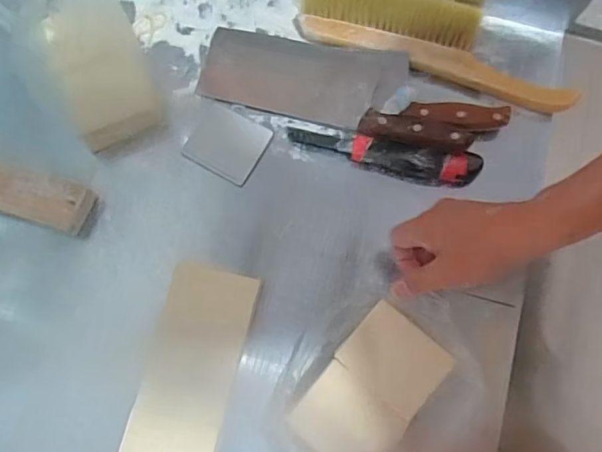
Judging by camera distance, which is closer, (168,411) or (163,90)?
(168,411)

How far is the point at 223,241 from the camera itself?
0.577 metres

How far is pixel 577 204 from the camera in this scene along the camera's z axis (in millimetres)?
395

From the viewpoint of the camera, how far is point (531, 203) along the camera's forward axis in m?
0.425

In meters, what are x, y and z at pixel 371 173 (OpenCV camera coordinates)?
(0.082, -0.062, 0.619)

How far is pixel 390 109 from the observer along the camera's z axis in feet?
2.004

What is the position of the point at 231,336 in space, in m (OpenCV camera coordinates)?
(-0.072, 0.114, 0.544)

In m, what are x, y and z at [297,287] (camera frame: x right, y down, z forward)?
(-0.004, 0.067, 0.571)

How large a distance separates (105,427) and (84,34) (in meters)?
0.416

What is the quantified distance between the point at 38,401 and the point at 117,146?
288mm

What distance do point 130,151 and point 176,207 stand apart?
0.317 ft

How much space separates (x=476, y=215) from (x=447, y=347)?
147 mm

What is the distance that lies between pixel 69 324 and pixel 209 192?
20.6 centimetres

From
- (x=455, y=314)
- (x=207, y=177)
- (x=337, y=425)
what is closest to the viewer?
(x=337, y=425)

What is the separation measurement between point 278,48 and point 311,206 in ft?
0.649

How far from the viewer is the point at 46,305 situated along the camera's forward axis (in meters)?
0.566

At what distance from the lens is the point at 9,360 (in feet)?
1.831

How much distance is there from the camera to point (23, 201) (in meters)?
0.569

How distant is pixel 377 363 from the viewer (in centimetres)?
51.4

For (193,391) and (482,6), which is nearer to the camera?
(193,391)

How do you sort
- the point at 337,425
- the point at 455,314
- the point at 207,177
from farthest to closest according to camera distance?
1. the point at 207,177
2. the point at 455,314
3. the point at 337,425

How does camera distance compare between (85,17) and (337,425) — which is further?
(85,17)

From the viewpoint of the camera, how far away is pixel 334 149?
2.018 ft
